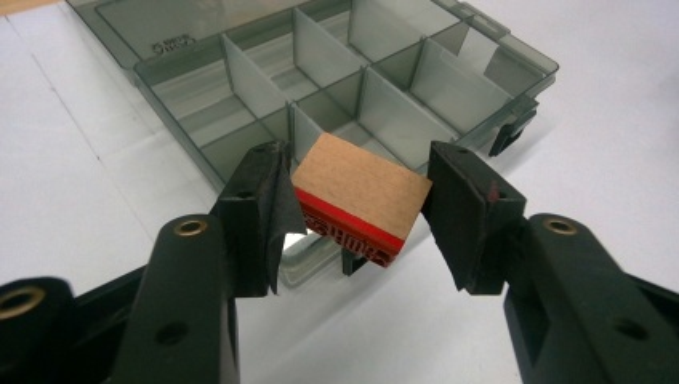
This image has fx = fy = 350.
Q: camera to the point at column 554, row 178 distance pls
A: 0.213 m
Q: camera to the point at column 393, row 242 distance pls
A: 0.095 m
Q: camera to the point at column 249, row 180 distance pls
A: 0.083 m
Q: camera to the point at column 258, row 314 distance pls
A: 0.152 m
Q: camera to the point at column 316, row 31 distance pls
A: 0.202 m
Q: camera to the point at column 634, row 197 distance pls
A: 0.211 m
